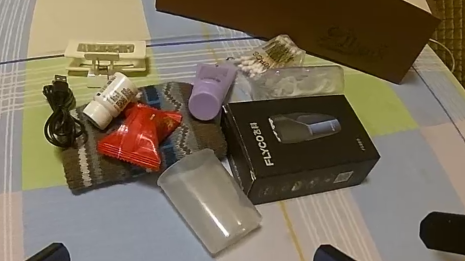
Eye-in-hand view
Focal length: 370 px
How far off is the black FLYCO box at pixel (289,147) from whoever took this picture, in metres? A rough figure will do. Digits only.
0.30
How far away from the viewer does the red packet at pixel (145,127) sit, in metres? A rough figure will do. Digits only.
0.29
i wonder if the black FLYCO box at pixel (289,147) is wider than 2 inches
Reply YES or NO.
YES
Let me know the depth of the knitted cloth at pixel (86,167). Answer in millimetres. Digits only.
292
